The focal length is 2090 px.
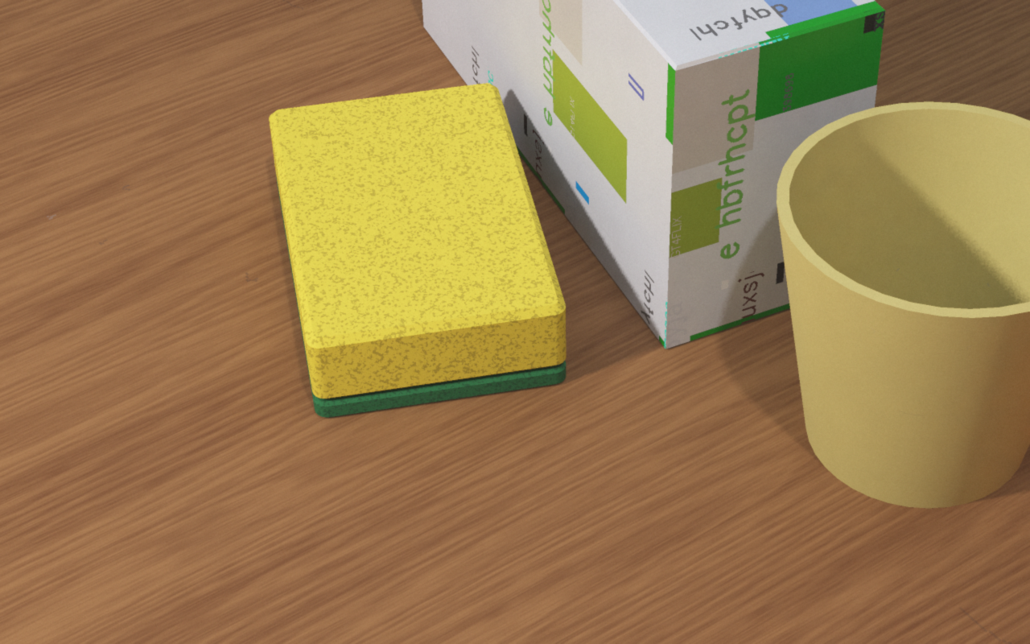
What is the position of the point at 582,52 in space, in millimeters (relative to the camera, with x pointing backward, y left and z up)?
(-568, -18, 73)

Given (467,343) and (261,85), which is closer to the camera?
(467,343)

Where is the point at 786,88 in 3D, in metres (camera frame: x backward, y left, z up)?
(-0.533, -0.069, 0.060)

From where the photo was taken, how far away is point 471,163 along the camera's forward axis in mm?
595

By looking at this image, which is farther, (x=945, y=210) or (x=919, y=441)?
(x=945, y=210)

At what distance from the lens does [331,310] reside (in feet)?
1.803

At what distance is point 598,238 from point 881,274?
0.087 metres

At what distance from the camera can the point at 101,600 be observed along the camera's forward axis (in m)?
0.514

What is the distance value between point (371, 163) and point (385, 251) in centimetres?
3.9

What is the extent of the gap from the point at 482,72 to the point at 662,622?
0.707 ft

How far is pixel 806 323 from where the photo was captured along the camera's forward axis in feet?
1.663

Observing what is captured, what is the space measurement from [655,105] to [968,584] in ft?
0.466

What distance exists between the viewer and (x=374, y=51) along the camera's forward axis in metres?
0.687

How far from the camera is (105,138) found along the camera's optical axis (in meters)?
0.655

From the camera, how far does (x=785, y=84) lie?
1.747 feet

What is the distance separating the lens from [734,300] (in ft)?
1.887

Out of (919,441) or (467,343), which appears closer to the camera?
(919,441)
